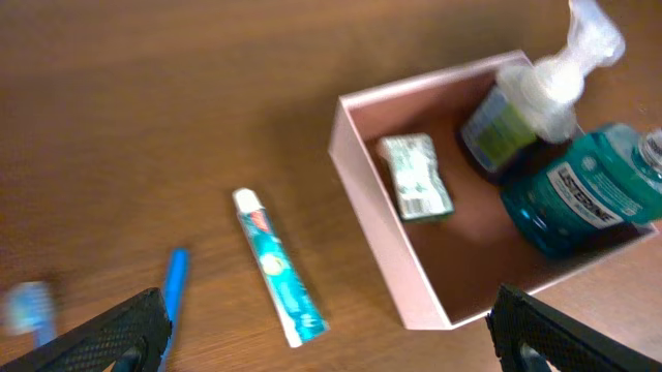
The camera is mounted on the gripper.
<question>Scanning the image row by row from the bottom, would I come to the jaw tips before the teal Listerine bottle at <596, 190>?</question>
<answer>Yes</answer>
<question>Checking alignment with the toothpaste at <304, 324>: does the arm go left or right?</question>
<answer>Left</answer>
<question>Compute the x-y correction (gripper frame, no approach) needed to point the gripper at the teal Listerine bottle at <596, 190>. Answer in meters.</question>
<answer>0.201 meters right, 0.041 meters down</answer>
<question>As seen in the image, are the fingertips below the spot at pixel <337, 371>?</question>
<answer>No</answer>
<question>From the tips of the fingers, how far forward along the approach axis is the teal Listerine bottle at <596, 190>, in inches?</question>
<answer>6.1 inches</answer>
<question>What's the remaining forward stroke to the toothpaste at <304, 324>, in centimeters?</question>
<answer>13.0 centimeters</answer>
